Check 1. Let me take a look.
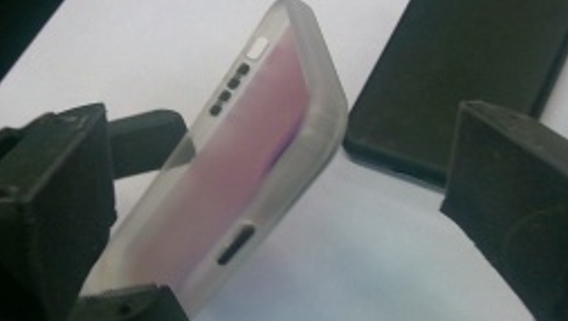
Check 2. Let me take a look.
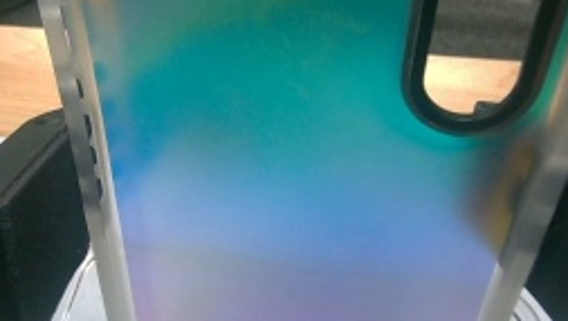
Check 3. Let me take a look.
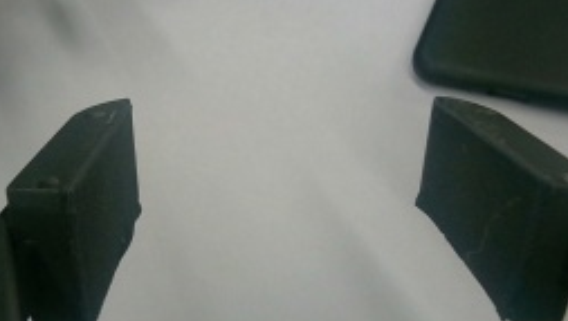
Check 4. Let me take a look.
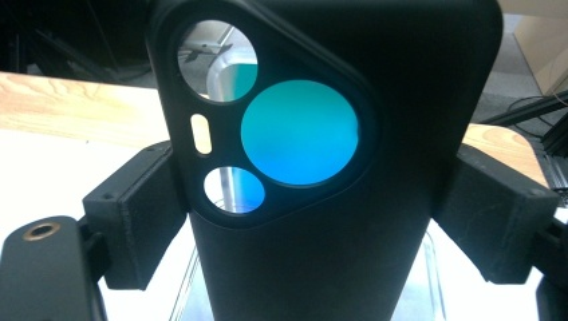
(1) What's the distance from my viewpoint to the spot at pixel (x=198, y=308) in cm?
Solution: 17.5 centimetres
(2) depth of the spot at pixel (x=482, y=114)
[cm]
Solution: 138.2 centimetres
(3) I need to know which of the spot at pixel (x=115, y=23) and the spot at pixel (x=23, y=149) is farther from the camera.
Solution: the spot at pixel (x=115, y=23)
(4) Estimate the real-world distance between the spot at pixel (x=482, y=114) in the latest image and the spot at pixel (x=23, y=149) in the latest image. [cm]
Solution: 164.6 centimetres
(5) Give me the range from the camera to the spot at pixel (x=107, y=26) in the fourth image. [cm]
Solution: 116.4 centimetres
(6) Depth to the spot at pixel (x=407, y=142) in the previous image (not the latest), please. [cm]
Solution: 20.0 centimetres
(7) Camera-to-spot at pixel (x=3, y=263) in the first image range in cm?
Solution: 6.7 centimetres
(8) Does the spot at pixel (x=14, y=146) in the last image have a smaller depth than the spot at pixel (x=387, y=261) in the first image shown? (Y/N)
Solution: N
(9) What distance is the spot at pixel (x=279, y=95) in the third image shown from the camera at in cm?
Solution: 22.8 centimetres
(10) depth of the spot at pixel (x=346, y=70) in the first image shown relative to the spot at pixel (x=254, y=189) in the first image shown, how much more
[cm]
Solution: 14.7 centimetres
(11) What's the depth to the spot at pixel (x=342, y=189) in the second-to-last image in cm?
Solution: 19.9 centimetres
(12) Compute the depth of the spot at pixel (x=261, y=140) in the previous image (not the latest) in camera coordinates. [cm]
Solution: 22.1 centimetres
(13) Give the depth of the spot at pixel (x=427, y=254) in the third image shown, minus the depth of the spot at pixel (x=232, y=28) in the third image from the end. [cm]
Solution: 11.1 centimetres
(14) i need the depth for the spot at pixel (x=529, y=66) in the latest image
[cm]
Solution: 159.4 centimetres
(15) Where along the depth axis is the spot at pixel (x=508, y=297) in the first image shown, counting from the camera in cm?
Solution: 18.4 centimetres
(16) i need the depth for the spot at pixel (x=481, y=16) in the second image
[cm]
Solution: 138.5 centimetres
